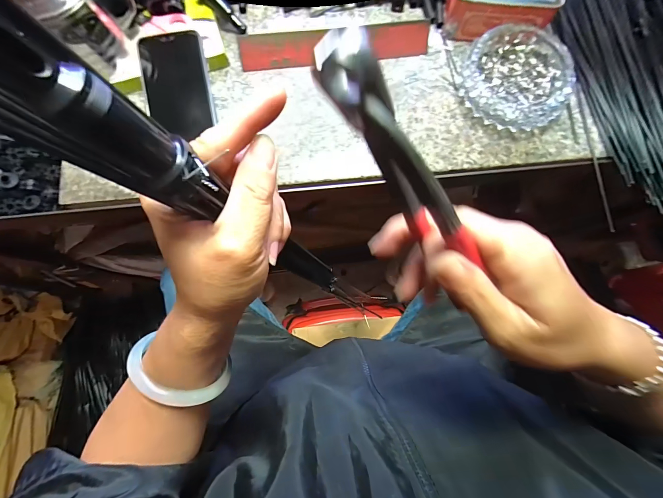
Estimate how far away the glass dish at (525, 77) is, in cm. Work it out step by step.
Edge pixels: (461, 77), (575, 77)
Real span ≈ 13.2 cm
Span in pixels = 575 − 461 = 114 px
Focal length ≈ 300 px
Depth = focal length × real span ÷ span in pixels = 300 × 13.2 ÷ 114 = 34.7 cm
